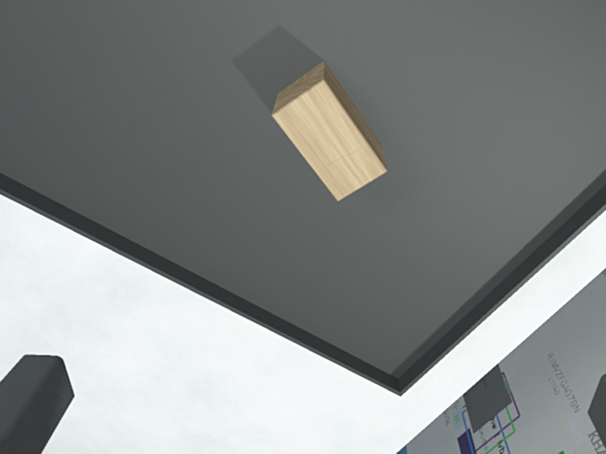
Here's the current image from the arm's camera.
Which is the more faraway one, the block @ (x=329, y=131) or the spot at (x=478, y=213)? Answer: spot at (x=478, y=213)
For the log: distance between the block @ (x=329, y=131) and the spot at (x=476, y=107)? Use cm. A rough figure will do. Just the number. Answer: 8
How far do you reckon the spot at (x=133, y=185) is from the tray @ (x=243, y=206)? Use cm. A rough figure will do. Just the number. Answer: 6
